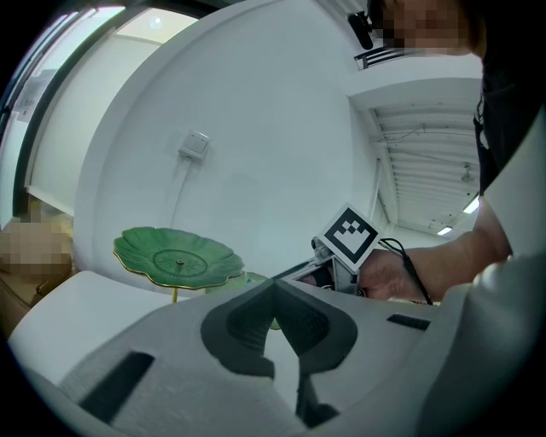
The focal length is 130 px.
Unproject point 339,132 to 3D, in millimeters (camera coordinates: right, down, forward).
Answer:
(519, -655, 837)

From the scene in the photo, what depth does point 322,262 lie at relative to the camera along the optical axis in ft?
0.50

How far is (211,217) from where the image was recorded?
1.534 ft

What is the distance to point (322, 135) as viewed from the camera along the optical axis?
0.73 metres

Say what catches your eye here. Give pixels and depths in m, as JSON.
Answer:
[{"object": "high leaf", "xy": [177, 256], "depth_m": 0.164}]

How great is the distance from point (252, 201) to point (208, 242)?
1.129ft

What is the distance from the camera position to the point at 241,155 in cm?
48.8

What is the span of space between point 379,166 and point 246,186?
6.792ft

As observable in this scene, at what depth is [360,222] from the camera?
0.466ft

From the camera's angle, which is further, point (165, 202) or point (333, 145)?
point (333, 145)

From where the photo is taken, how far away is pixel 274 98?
1.656ft

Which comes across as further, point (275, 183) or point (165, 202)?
point (275, 183)

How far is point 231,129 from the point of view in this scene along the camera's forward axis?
1.454 feet

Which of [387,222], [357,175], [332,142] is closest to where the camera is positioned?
[332,142]

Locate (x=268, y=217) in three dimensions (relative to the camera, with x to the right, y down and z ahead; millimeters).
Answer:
(-21, 3, 613)

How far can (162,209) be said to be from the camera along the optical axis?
0.36 metres

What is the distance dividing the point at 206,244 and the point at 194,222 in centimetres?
27.1

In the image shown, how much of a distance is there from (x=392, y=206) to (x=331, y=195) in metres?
3.25
